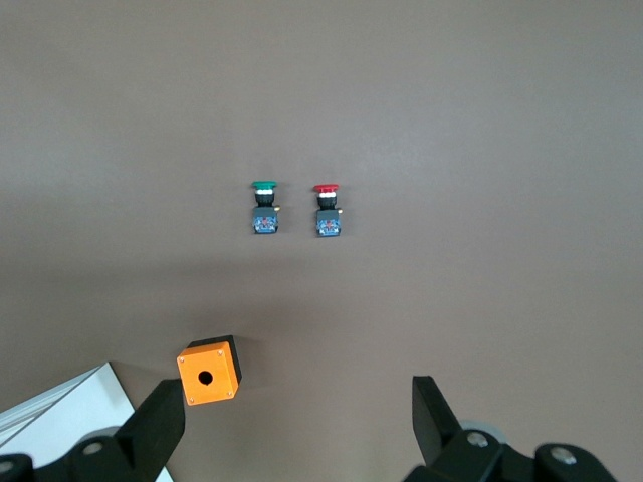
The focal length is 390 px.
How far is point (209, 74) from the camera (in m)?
0.59
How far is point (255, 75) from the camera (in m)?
0.59
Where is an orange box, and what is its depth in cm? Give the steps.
Position in the image: (208, 364)
Opposite edges: (203, 341), (215, 401)
Size in pixels = √((215 − 203)² + (401 − 341)²) = 61 px
Real size ≈ 9.4 cm
Depth = focal length × real size / size in pixels = 390 × 9.4 / 61 = 60.1 cm
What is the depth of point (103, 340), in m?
0.64
